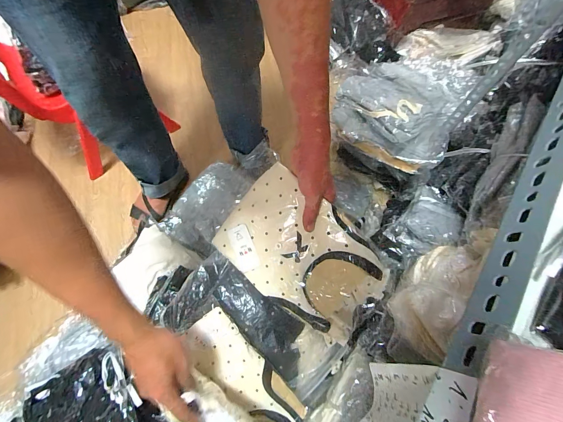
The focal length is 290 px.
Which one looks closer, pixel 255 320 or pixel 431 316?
pixel 431 316

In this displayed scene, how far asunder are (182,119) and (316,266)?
33.70 inches

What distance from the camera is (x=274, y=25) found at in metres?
0.355

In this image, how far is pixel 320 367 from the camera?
0.514 meters

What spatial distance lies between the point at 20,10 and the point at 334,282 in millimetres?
575

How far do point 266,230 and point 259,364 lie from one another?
0.226 m

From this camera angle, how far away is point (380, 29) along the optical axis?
3.464 feet

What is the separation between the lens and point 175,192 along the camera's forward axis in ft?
3.123

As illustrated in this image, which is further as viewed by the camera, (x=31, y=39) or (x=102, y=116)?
(x=102, y=116)

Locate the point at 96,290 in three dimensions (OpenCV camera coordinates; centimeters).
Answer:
(-20.3, 8.7, 31.8)

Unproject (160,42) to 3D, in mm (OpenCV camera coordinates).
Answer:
(-500, -698, 1201)

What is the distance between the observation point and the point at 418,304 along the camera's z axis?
41.2 centimetres

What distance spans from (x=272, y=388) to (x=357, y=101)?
63.2 centimetres

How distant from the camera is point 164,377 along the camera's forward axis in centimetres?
35.6

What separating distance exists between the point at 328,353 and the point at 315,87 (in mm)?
440

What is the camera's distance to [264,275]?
1.652ft

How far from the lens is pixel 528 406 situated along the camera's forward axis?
0.429 feet

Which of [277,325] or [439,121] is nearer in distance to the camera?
[277,325]

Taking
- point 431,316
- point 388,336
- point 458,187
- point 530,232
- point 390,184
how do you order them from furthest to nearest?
point 390,184, point 458,187, point 388,336, point 431,316, point 530,232

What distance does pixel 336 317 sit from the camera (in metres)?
0.503

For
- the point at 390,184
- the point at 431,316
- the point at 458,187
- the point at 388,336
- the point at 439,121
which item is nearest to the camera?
the point at 431,316

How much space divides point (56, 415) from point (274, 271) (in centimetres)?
45.8

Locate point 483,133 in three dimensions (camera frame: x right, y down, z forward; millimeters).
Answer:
(457, -175, 657)
